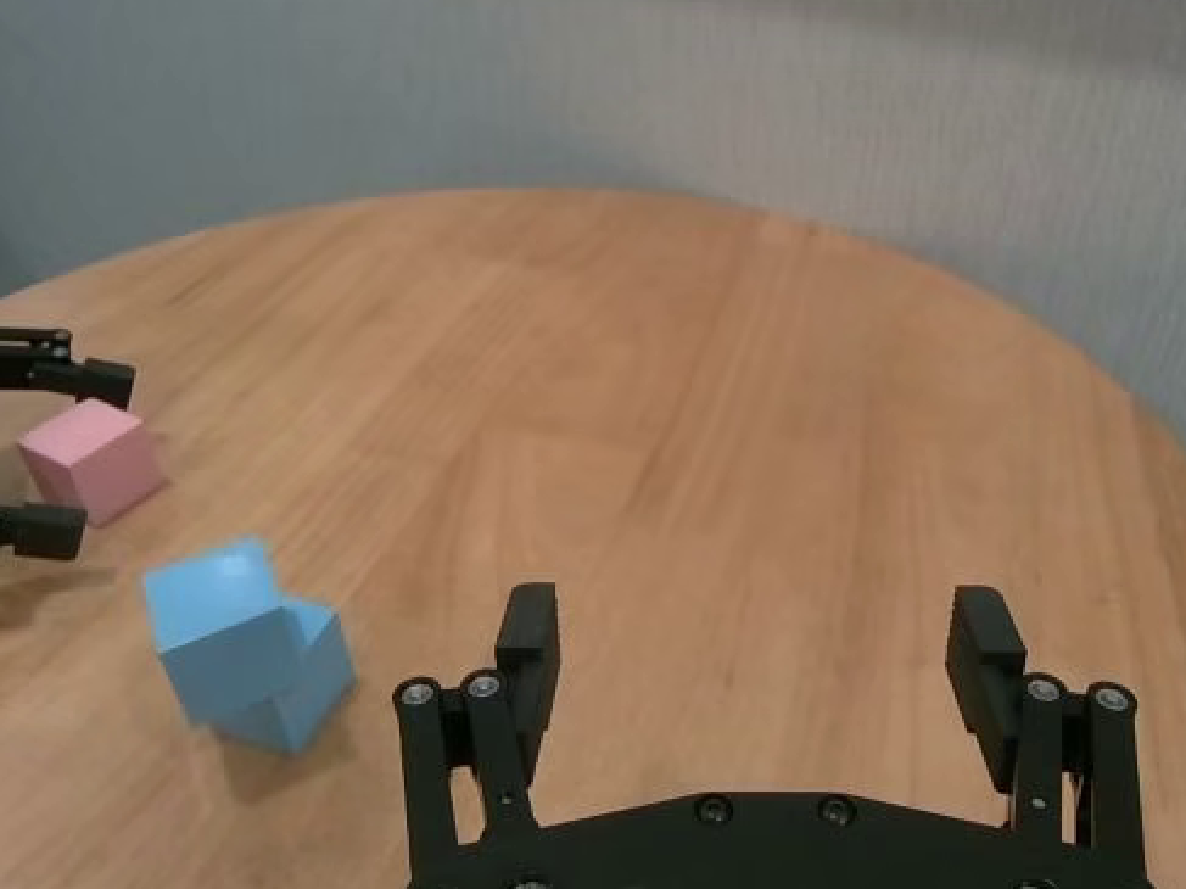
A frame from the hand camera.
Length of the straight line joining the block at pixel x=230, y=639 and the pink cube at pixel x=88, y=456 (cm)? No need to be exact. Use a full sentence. The straight-line distance between the block at pixel x=230, y=639 and the pink cube at pixel x=88, y=456 is 14 cm.
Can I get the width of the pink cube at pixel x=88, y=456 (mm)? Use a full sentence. Side to side, the width of the pink cube at pixel x=88, y=456 is about 42 mm.
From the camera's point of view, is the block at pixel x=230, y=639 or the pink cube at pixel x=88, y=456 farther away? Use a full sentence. Out of the pink cube at pixel x=88, y=456 and the block at pixel x=230, y=639, the one further from the camera is the pink cube.
